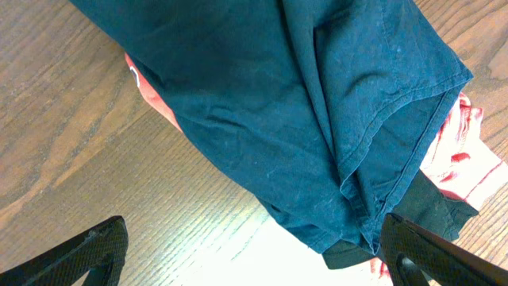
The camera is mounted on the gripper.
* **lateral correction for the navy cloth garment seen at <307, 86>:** Right 5 cm.
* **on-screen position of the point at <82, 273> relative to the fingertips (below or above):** Below.
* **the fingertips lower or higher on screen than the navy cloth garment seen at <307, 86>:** Lower.
